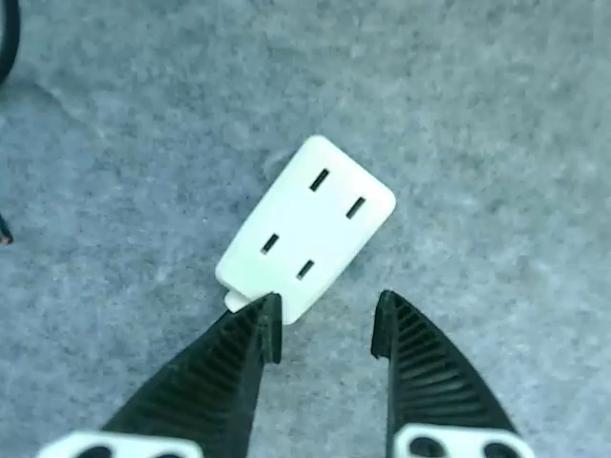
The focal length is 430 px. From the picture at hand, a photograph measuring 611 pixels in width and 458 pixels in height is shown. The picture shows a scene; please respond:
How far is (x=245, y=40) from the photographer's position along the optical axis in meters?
0.124

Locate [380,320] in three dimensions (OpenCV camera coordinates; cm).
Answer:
(1.7, 2.4, 11.2)

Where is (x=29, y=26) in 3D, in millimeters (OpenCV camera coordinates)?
(-84, -59, 125)

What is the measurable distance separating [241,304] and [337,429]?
56mm

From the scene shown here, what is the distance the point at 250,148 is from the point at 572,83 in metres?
0.095

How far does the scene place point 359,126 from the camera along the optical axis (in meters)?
0.127

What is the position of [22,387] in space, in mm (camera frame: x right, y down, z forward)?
(-97, 52, 141)

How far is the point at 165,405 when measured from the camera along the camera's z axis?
0.082 meters

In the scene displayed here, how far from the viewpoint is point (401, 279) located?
0.134m

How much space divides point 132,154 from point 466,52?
10.2 centimetres

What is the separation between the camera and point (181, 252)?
0.440 feet

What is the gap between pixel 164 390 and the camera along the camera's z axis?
8.6 centimetres

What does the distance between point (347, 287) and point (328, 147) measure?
5.0 cm

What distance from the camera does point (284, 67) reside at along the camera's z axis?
0.125 meters

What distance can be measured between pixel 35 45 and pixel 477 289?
0.495ft

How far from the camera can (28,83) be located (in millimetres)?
127

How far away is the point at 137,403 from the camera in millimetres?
82

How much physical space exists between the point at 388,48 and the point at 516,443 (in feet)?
0.336
